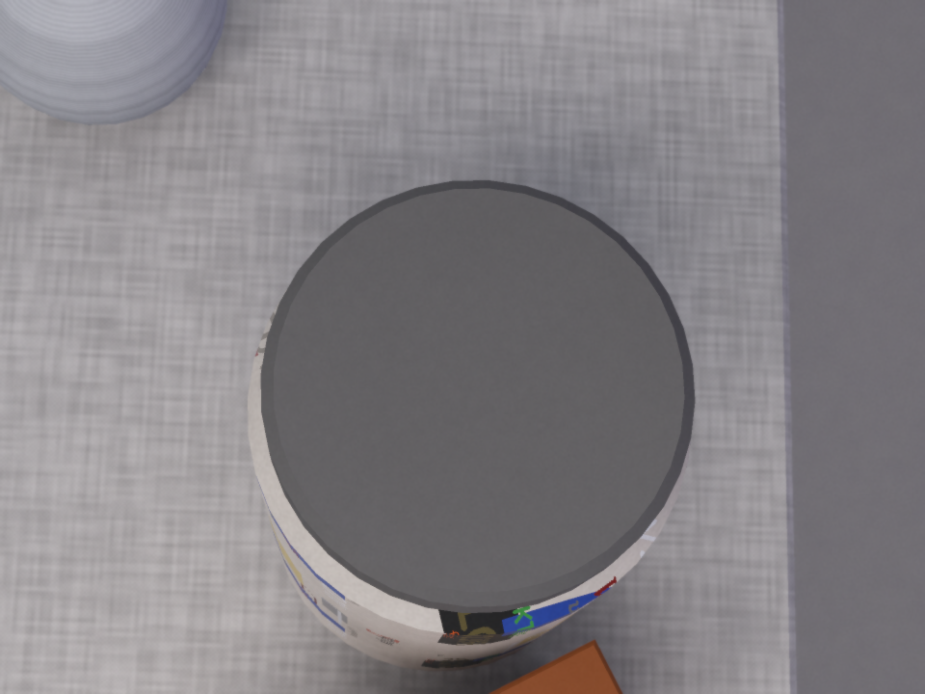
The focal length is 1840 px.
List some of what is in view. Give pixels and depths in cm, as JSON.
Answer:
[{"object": "jar", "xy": [467, 420], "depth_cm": 27.7}]

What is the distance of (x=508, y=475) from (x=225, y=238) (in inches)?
6.28

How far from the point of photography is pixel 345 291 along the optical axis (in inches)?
11.04

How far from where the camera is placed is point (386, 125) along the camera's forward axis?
1.395 ft

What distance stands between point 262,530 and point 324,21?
120 mm

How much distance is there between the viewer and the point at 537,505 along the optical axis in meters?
0.28

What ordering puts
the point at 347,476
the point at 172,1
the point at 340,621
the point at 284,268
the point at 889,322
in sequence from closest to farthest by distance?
the point at 347,476 < the point at 340,621 < the point at 172,1 < the point at 284,268 < the point at 889,322

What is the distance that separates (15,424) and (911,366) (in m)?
1.07

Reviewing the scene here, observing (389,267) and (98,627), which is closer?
(389,267)

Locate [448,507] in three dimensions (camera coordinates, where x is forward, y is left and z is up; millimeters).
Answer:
(274, 2, -24)

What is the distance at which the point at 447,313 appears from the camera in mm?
281

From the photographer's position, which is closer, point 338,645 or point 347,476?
point 347,476

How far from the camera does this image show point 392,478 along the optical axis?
0.901 feet

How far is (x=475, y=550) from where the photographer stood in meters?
0.27

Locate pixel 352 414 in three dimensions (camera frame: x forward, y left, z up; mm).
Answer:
(276, 17, -10)

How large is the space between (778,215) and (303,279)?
0.577 ft

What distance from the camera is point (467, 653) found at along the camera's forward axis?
33.7 cm

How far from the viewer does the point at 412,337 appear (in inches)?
11.01
